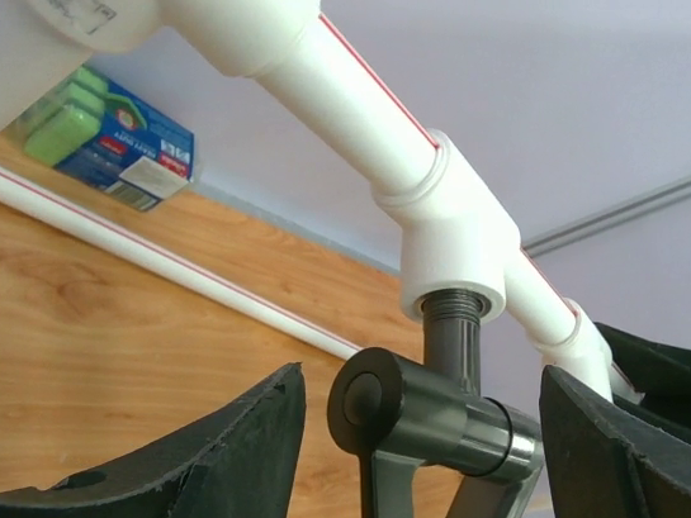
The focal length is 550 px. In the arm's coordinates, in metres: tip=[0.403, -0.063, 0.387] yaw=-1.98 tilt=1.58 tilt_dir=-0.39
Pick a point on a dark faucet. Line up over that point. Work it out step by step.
Dark faucet: at (444, 429)
Where the gripper would land: (416, 375)
Offset right in the picture ≈ 0.015 m
Offset up in the picture ≈ -0.010 m
Picture right, in the arm's axes = (cos(yaw), sin(yaw)) = (cos(-1.98), sin(-1.98)) = (-0.398, -0.917)
Picture up, in the arm's axes = (-sin(yaw), cos(yaw)) = (0.917, -0.398)
Move = offset right · picture right + offset up · picture up = 0.015 · (-0.398, -0.917) + (-0.010) · (0.917, -0.398) = (-0.015, -0.010) m
Goal = tip + move = (0.403, -0.063) + (-0.015, -0.010) = (0.388, -0.073) m
Distance to move = √((-0.015)² + (-0.010)²) = 0.018 m
Already lined up (within 0.02 m)? 0.018 < 0.02, so yes
